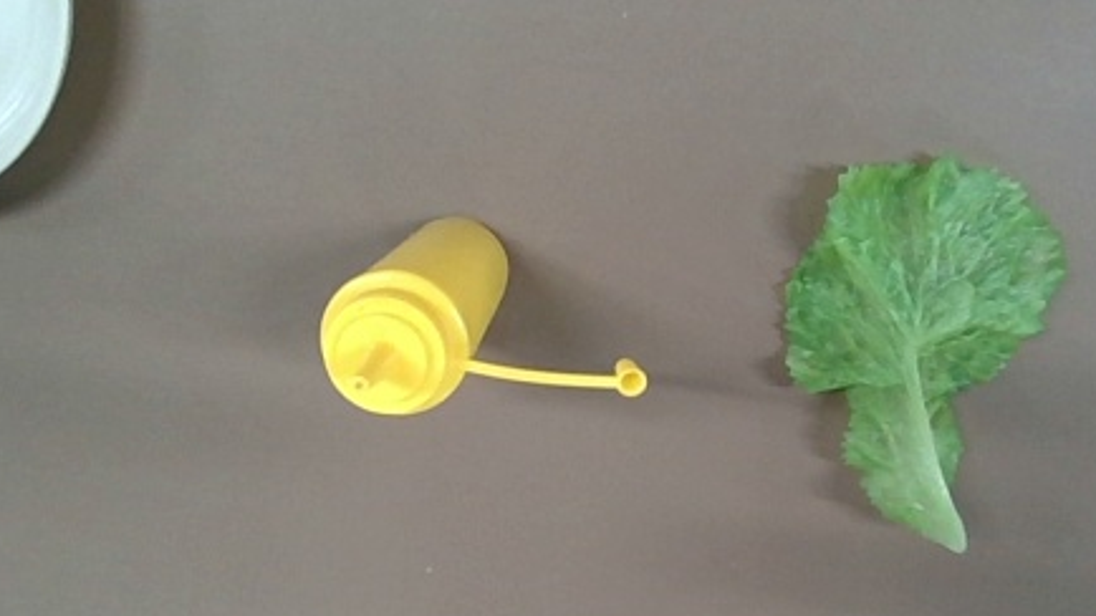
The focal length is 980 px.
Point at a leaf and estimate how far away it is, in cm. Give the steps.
Position in the image: (935, 266)
Edge pixels: (857, 468), (967, 167)
Span in the image = sqrt((967 - 857)^2 + (468 - 167)^2) = 320 px
Actual span: about 13.9 cm
Distance from the camera = focal length * actual span / span in the image = 980 * 13.9 / 320 = 42.6 cm
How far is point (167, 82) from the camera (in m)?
0.419
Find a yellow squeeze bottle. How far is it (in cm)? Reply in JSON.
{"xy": [400, 329], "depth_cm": 29.8}
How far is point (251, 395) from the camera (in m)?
0.469
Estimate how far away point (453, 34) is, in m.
0.408
